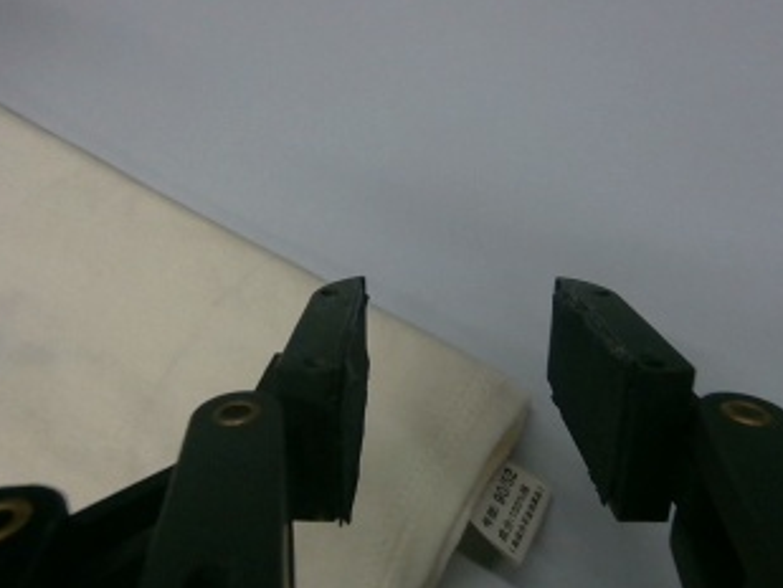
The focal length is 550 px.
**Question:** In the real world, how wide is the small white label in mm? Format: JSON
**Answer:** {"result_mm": 14}

